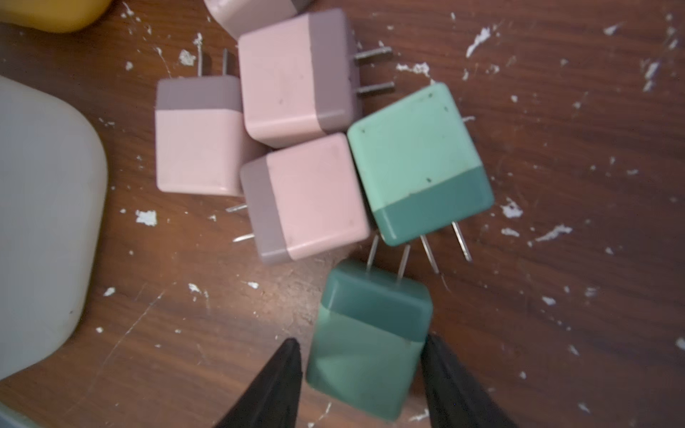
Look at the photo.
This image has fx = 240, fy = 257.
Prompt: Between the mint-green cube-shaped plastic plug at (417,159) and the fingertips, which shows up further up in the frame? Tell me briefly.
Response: The mint-green cube-shaped plastic plug at (417,159) is further up in the frame.

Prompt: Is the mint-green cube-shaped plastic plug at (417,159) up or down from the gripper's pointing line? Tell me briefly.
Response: Move the gripper up.

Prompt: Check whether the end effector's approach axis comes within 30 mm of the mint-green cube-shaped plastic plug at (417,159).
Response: no

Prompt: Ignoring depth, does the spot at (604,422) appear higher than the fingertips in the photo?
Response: No.

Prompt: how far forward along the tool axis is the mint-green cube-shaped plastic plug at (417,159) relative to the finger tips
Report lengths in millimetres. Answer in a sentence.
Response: The gripper's remaining advance to be level with the mint-green cube-shaped plastic plug at (417,159) is 28 mm.

